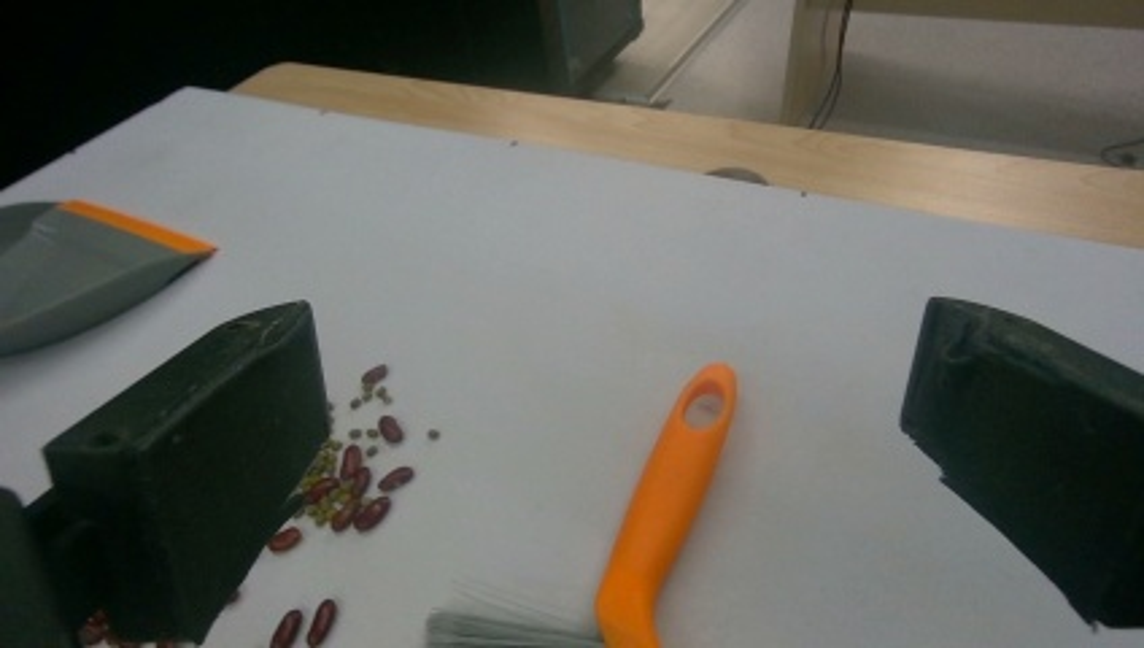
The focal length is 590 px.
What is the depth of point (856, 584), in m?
0.20
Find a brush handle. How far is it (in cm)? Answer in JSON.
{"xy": [667, 498], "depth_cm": 21.0}
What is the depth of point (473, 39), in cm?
150.7
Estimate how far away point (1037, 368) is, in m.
0.07
